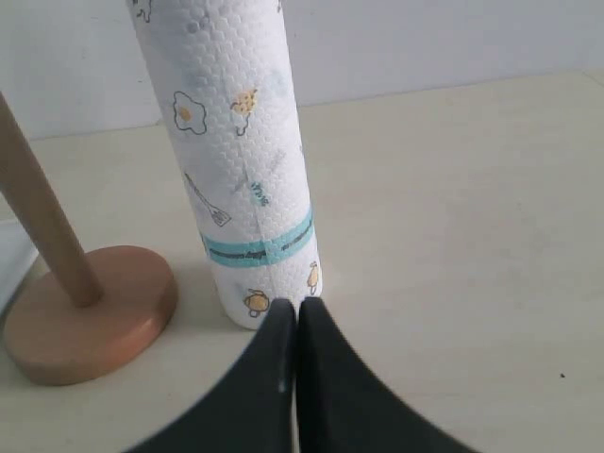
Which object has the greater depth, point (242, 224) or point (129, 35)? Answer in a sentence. That's point (129, 35).
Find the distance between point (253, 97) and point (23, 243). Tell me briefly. About 0.350 m apart.
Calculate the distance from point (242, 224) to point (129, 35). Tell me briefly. 0.454 m or so.
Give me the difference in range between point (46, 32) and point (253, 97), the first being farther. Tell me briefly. 0.372 m more distance.
